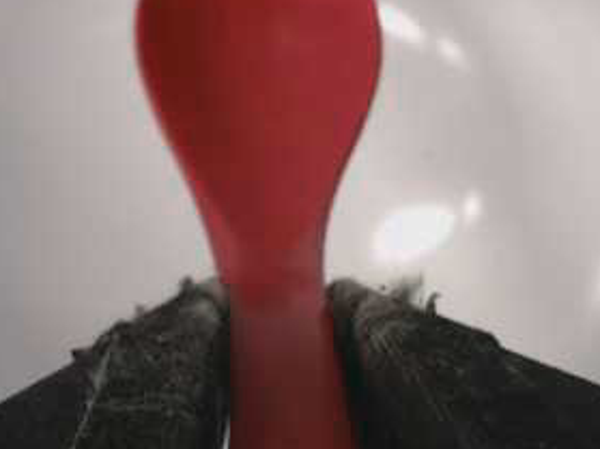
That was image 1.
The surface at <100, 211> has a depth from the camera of 0.276 meters.
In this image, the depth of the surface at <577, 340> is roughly 0.242 meters.
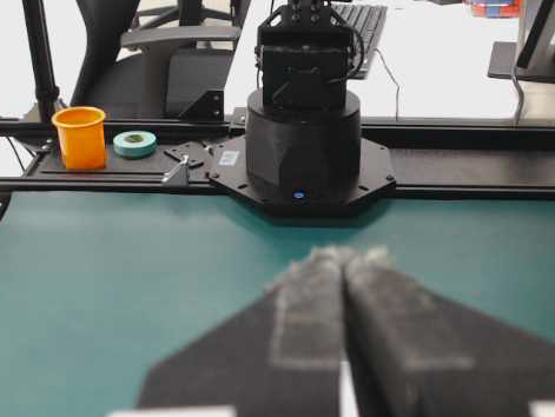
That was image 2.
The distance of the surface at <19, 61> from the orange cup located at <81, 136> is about 2.047 meters.
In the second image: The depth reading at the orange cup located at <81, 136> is 0.840 meters.
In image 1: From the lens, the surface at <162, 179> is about 0.278 meters away.
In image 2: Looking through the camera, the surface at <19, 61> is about 2.718 meters away.
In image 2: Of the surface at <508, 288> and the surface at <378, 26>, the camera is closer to the surface at <508, 288>.
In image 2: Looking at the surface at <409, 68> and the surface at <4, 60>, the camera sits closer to the surface at <409, 68>.
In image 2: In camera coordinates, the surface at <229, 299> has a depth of 0.649 meters.
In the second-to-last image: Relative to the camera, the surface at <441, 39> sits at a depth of 0.270 meters.
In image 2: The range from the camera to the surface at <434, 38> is 1.375 meters.
